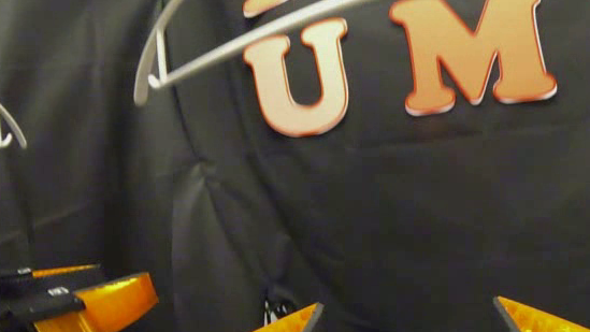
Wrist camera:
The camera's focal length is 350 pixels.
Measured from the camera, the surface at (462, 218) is 30 inches away.
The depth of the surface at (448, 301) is 31 inches.
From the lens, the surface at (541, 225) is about 26 inches away.
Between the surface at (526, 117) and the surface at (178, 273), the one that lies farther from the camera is the surface at (178, 273).
